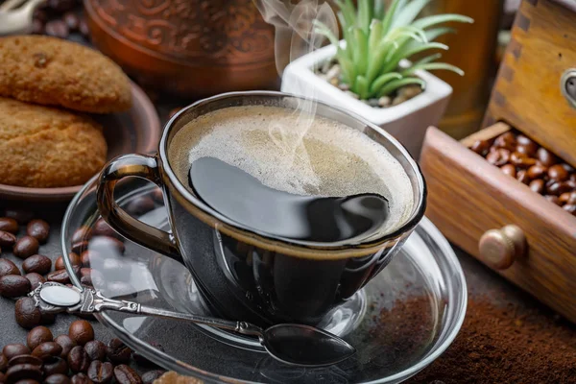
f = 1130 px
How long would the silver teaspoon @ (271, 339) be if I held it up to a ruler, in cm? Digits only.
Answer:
11
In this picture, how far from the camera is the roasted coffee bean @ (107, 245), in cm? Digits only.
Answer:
42
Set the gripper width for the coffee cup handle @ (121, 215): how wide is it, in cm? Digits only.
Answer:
2
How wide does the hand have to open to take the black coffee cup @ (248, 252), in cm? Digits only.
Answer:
10
